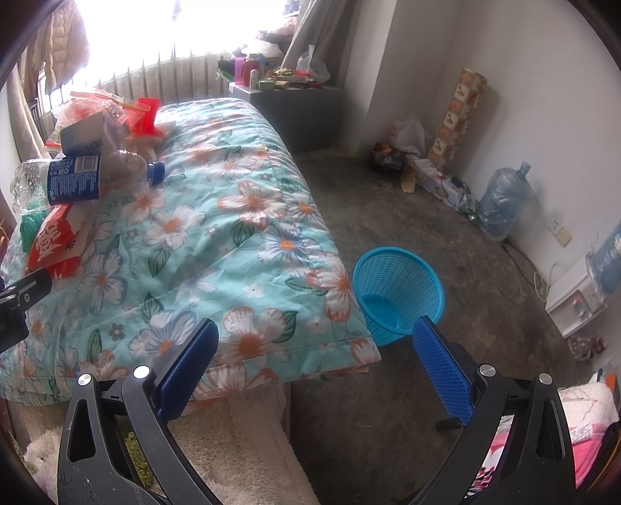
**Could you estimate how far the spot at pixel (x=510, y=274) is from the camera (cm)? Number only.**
99.9

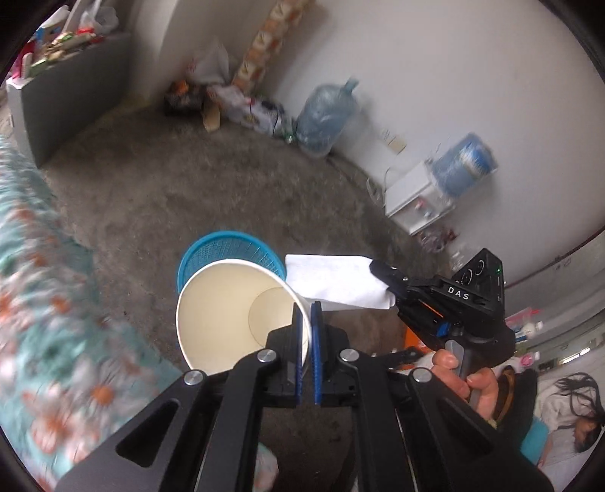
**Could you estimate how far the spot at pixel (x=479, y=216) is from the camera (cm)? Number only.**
135.8

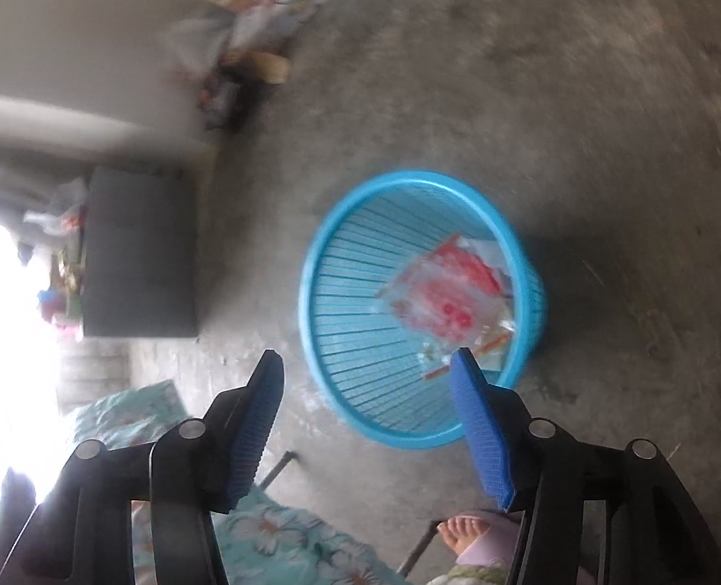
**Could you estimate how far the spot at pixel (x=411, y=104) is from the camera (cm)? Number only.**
61.1

